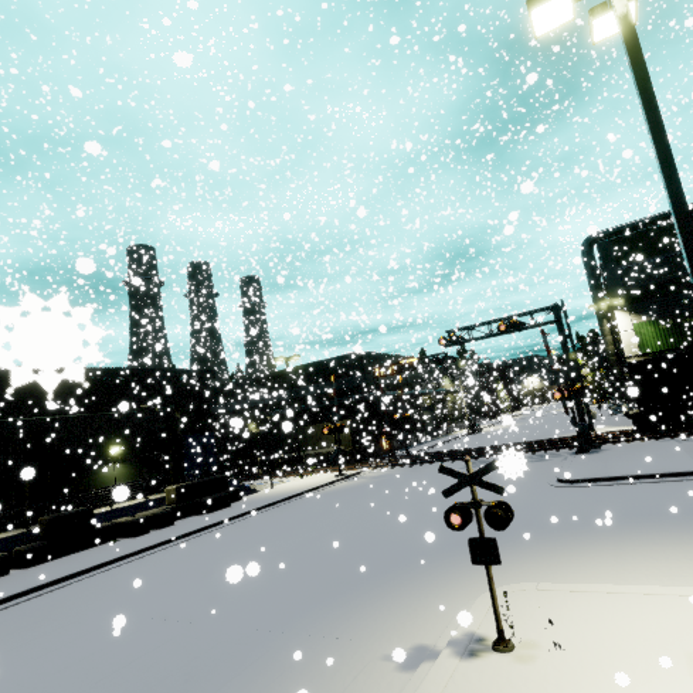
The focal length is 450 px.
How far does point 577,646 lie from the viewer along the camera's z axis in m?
6.75

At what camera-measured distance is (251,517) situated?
24.0 meters

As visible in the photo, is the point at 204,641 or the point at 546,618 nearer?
the point at 546,618

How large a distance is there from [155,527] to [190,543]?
4.43 metres

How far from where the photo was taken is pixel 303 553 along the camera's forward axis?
15479mm

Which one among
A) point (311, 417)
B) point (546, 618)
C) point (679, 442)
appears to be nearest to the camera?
point (546, 618)

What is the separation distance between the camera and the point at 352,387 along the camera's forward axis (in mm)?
47703

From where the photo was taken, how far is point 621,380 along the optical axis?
1401 inches

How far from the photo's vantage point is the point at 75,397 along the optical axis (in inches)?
1293

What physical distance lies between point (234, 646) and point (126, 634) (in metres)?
3.47

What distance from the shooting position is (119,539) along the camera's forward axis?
22.6m

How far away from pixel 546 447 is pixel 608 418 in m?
20.2

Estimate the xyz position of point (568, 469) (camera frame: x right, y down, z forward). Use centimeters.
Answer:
(1067, 593, 2138)

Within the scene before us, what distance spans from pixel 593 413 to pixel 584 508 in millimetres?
23905

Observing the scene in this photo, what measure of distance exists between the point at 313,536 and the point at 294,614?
728 cm

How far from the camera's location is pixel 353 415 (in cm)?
4740

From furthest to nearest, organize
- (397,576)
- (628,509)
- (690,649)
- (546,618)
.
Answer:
(628,509), (397,576), (546,618), (690,649)

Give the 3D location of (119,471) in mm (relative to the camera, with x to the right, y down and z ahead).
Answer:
(-12845, 7132, 26216)

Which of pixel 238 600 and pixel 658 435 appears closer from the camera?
pixel 238 600

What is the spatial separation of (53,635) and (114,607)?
1.64 meters

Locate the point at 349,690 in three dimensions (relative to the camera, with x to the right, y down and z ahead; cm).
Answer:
(6, 541, 712)

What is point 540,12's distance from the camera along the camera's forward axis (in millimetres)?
7210

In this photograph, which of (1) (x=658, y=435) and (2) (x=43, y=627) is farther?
(1) (x=658, y=435)
